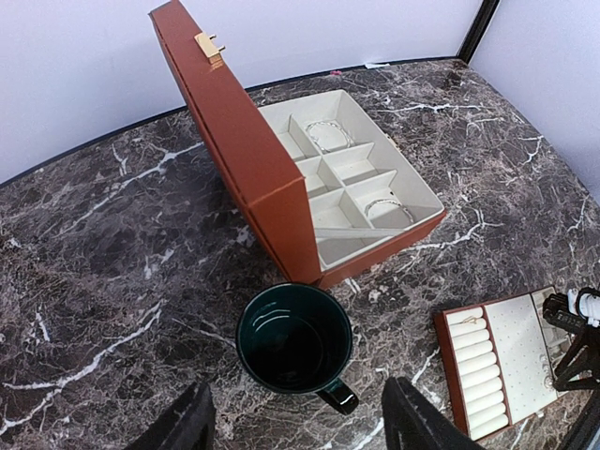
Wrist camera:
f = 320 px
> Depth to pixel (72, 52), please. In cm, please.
31.2 centimetres.
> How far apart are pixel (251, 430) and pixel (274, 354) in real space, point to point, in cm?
7.9 centimetres.
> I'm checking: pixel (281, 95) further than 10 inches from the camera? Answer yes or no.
Yes.
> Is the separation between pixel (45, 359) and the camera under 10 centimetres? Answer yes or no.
No.
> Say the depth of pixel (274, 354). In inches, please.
11.6 inches.
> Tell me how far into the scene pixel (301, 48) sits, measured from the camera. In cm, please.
51.1 centimetres.
